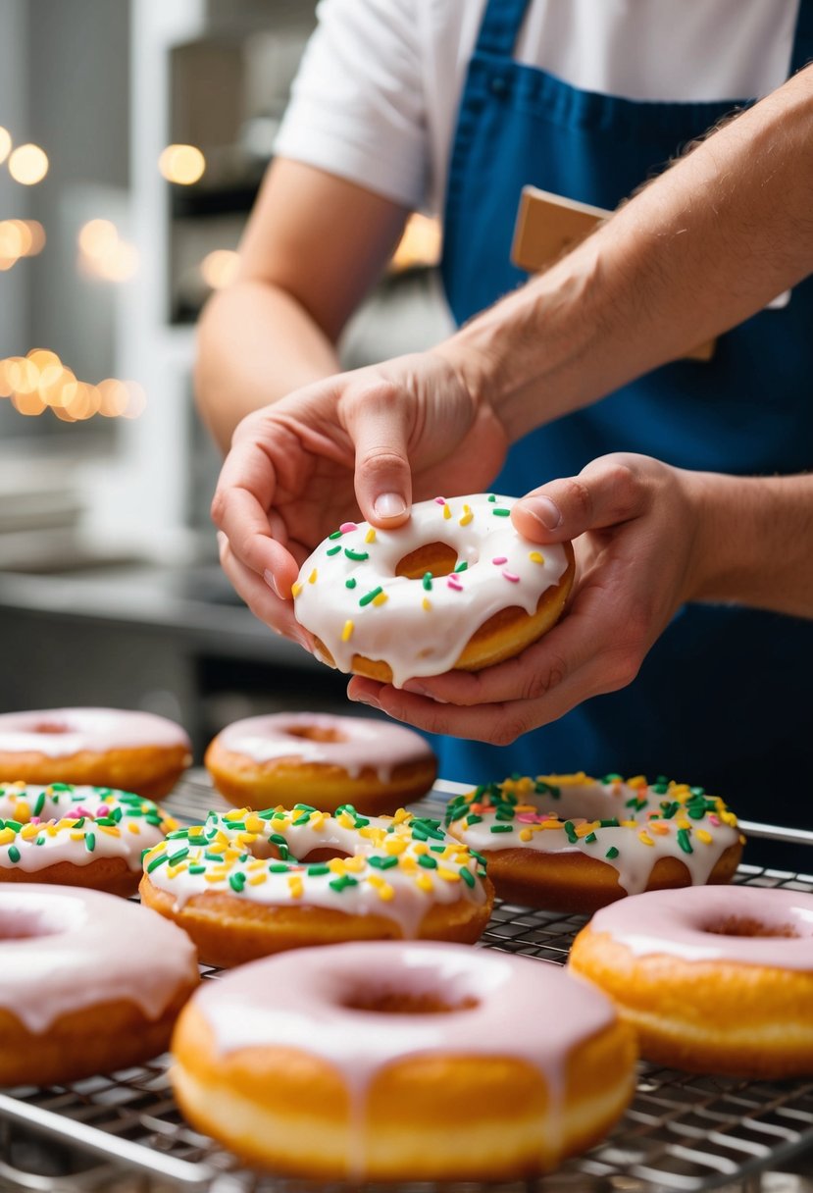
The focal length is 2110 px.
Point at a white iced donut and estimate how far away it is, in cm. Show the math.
Location: (431, 590)
Edges: (296, 611), (573, 568)
Apparent size = √((573 - 296)² + (611 - 568)²) = 280 px
Actual size ≈ 8.0 cm
Depth = focal length × actual size / apparent size = 2110 × 8.0 / 280 = 60.3 cm
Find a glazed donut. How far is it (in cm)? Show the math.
Location: (401, 1063)
Edges: (176, 1060), (634, 1066)
Apparent size = √((634 - 176)² + (1066 - 1060)²) = 458 px
Actual size ≈ 10.2 cm
Depth = focal length × actual size / apparent size = 2110 × 10.2 / 458 = 47.0 cm
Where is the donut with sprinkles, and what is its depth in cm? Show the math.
Location: (315, 881)
Edges: (141, 883), (488, 883)
Apparent size = 488 - 141 = 347 px
Actual size ≈ 9.5 cm
Depth = focal length × actual size / apparent size = 2110 × 9.5 / 347 = 57.8 cm
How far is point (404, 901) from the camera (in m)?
0.57
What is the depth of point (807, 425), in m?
0.75
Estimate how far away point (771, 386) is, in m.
0.75
